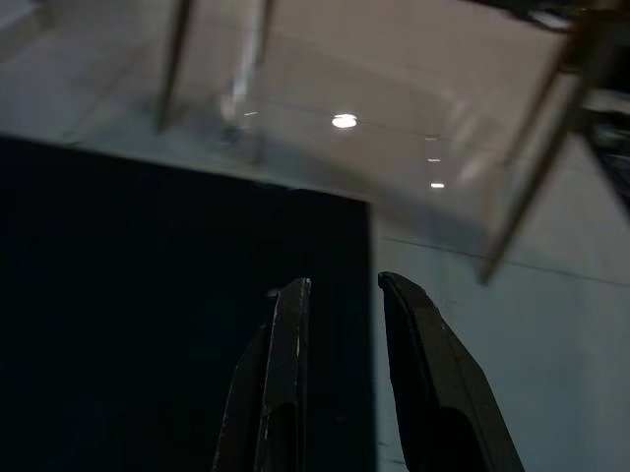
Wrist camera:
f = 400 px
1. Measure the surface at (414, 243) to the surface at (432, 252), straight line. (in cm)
The actual distance between the surface at (414, 243) and the surface at (432, 252) is close to 4.9 cm.
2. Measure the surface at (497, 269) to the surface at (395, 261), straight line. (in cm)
The actual distance between the surface at (497, 269) and the surface at (395, 261) is close to 23.7 cm.
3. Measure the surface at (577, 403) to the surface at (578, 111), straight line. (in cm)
The actual distance between the surface at (577, 403) and the surface at (578, 111) is close to 60.1 cm.
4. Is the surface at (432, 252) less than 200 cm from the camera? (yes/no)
yes
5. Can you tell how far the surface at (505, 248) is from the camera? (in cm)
Along the camera's viewing axis, the surface at (505, 248) is 89.9 cm out.
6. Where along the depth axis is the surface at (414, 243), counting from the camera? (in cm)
The depth of the surface at (414, 243) is 100.9 cm.
